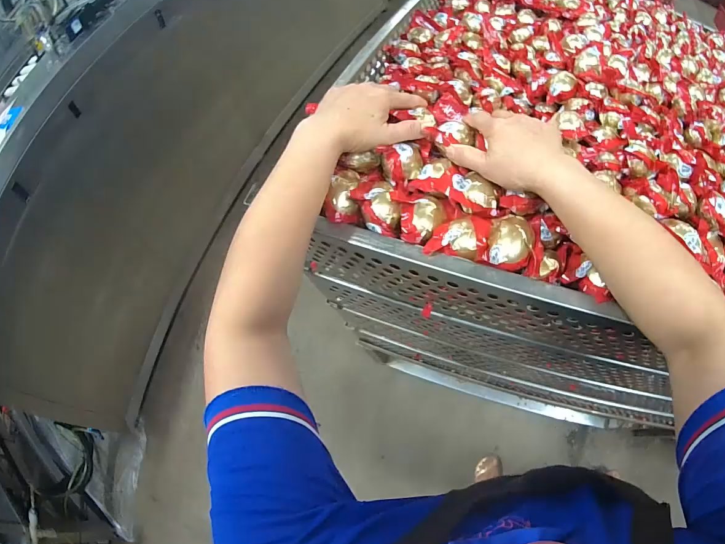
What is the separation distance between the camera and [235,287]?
31.0cm

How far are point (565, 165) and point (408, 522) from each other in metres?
0.324

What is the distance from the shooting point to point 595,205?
0.856ft

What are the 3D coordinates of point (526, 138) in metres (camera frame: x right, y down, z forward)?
(0.150, -0.127, 0.317)

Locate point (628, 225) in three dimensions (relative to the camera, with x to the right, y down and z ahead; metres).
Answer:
(0.205, -0.035, 0.241)

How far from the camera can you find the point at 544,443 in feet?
4.038

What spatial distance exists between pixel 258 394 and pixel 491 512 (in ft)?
0.667

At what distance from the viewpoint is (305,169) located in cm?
33.4

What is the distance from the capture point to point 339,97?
0.376m

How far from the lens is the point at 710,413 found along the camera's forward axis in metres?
0.150

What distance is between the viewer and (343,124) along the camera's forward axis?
1.178 feet

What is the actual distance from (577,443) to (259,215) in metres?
1.448

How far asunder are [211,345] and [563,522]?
1.019 feet

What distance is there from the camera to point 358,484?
1304 mm

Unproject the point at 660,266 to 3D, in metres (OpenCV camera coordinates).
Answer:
(0.219, -0.001, 0.219)

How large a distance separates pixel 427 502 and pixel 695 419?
8.68 inches

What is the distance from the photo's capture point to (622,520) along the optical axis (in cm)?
18.4
